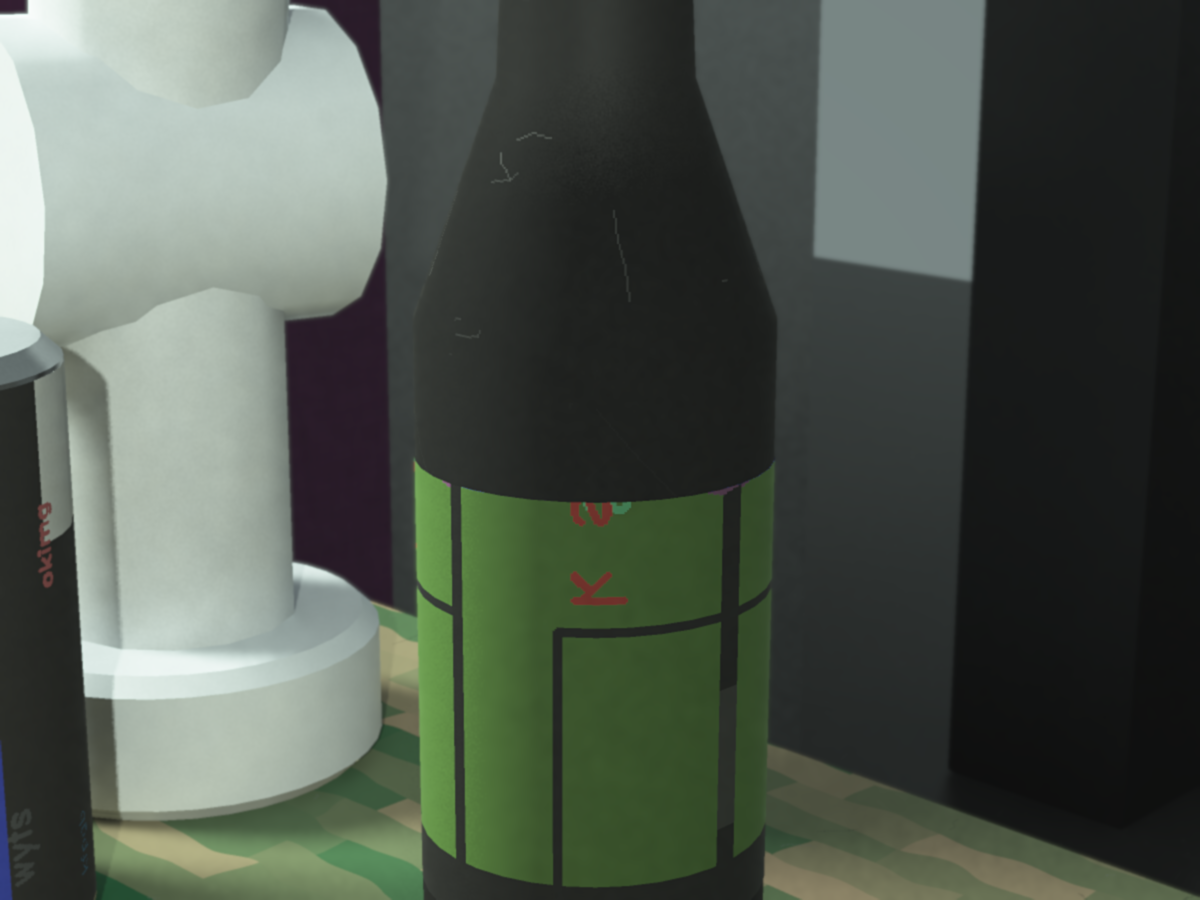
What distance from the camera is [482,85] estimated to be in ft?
5.414

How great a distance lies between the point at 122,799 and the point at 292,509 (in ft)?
3.453

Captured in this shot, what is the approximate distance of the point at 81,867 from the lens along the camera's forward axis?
0.434 m

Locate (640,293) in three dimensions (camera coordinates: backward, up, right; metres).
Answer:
(-0.329, 0.024, 0.006)

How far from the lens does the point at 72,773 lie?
428 mm

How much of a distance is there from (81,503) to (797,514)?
156.7 cm

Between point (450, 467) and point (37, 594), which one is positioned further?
point (37, 594)

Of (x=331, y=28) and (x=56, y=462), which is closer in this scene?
(x=56, y=462)

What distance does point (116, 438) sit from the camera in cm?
48.7

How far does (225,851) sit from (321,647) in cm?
5.3

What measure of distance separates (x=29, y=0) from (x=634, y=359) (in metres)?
0.214

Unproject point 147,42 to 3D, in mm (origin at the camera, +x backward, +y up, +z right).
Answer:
(-459, 86, -96)

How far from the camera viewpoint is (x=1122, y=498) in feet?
7.583

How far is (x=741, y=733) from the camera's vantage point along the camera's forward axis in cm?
35.6

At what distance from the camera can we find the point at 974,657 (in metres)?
2.489

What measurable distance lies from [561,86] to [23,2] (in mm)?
1059

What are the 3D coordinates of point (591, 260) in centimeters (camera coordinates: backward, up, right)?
(-32.9, 2.9, -0.1)

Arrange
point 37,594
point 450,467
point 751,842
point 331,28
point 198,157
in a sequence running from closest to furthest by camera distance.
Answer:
point 450,467
point 751,842
point 37,594
point 198,157
point 331,28

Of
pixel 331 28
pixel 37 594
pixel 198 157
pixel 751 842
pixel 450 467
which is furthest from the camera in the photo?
pixel 331 28

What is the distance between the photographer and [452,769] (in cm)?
35.6

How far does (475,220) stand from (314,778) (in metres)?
0.205

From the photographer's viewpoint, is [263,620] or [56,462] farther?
[263,620]

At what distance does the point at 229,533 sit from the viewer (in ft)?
1.635
